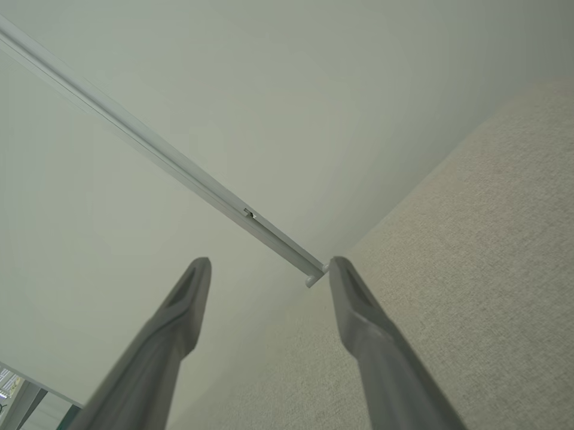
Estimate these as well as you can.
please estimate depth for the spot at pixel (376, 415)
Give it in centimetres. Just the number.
6.6
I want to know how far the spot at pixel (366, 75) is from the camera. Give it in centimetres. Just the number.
63.6
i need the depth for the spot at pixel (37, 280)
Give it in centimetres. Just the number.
81.9
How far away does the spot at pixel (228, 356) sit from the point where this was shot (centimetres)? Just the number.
92.5
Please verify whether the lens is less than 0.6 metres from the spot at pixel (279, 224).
no
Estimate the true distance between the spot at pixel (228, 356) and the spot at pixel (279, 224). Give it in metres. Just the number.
0.502
